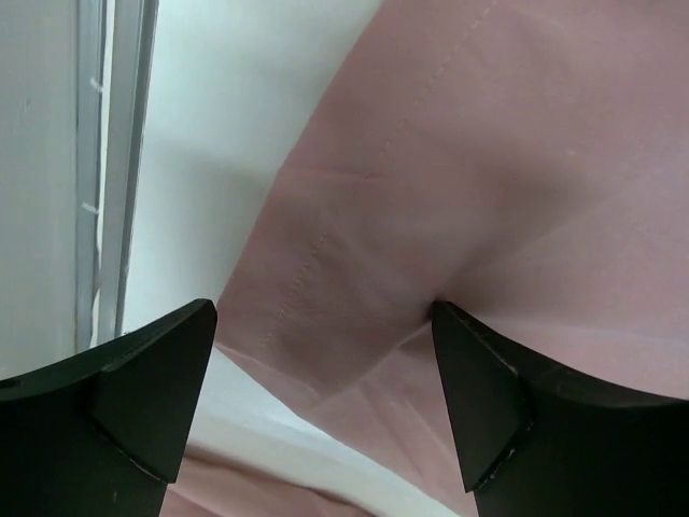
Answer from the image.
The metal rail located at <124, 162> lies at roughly 6.4 inches from the camera.
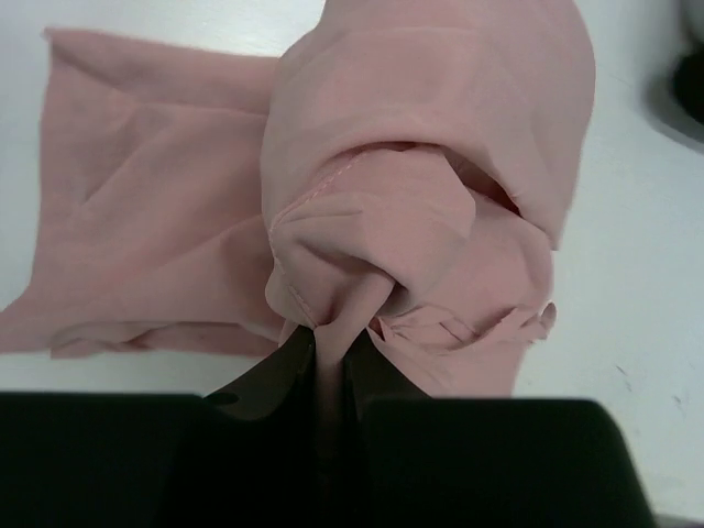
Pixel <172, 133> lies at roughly 10.8 inches from the camera.
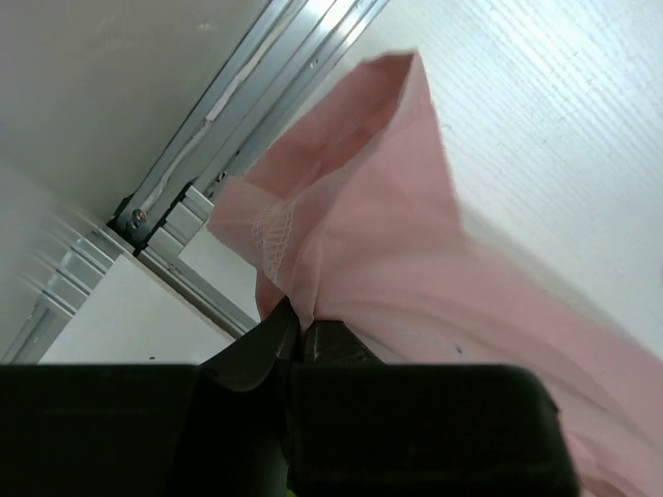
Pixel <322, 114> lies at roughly 8.3 inches from the camera.
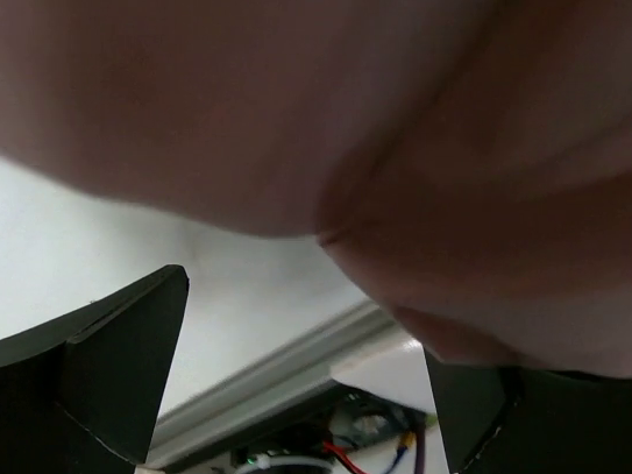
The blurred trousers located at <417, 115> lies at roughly 5.1 inches from the camera.
